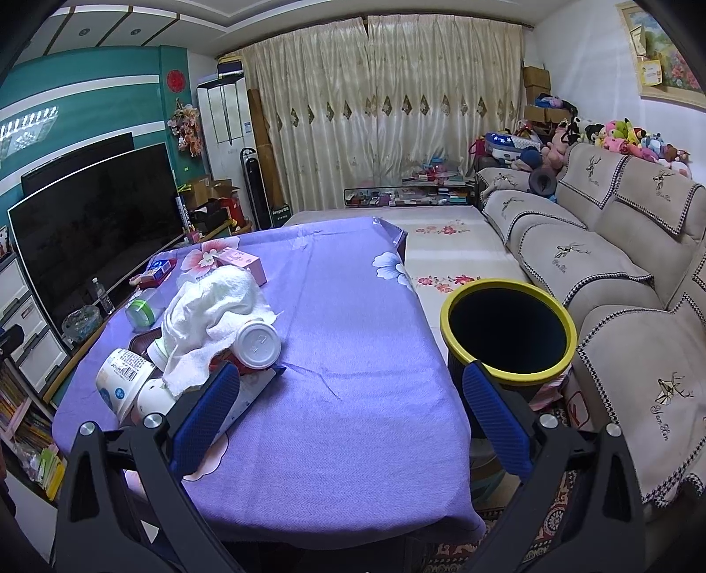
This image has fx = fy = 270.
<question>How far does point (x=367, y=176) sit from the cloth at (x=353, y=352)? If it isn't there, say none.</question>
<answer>about 281.0 cm</answer>
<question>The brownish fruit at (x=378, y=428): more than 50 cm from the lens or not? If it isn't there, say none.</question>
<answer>none</answer>
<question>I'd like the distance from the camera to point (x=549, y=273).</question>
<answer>about 93.0 cm</answer>
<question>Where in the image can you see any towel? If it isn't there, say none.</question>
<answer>(x=212, y=308)</answer>
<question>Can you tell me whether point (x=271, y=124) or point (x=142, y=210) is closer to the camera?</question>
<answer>point (x=142, y=210)</answer>
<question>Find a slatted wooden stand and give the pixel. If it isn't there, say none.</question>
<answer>none</answer>
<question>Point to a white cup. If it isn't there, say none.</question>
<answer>(x=258, y=343)</answer>
